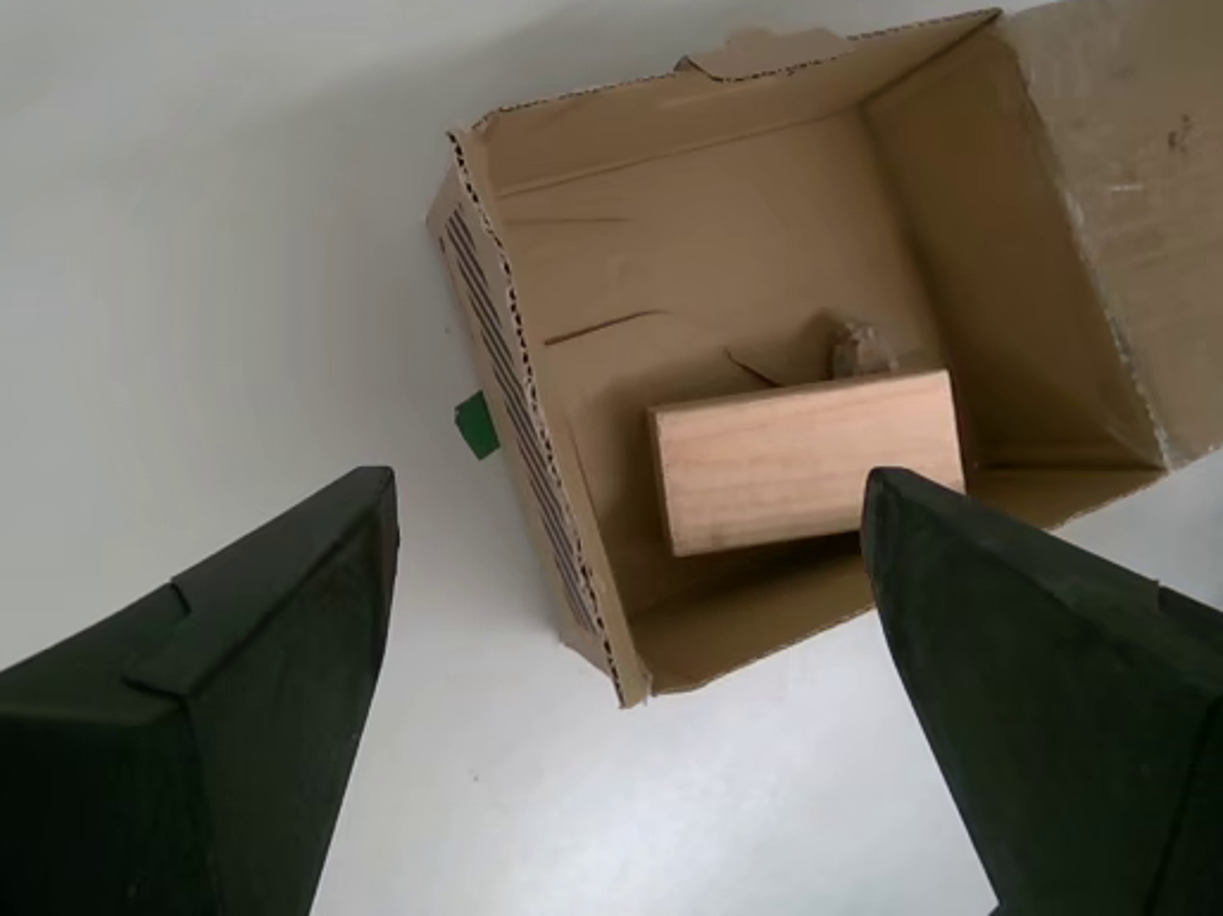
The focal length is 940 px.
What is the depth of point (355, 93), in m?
0.410
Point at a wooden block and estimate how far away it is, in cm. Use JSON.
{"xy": [805, 460], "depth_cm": 38.1}
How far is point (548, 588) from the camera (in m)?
0.404
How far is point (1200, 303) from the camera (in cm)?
34.9
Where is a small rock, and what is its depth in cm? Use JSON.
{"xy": [855, 348], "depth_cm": 42.1}
